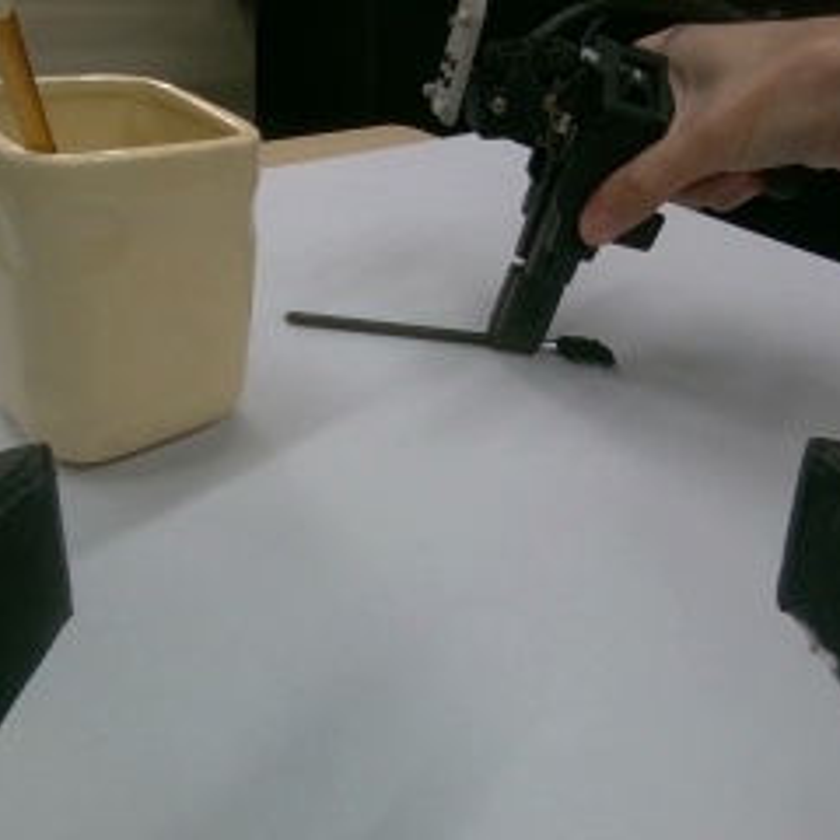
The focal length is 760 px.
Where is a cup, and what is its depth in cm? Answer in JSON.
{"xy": [103, 232], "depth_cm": 21.2}
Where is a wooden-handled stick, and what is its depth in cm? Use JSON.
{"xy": [15, 61], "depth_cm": 18.1}
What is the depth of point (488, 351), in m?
0.368
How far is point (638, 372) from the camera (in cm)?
37.1
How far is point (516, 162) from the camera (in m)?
0.624
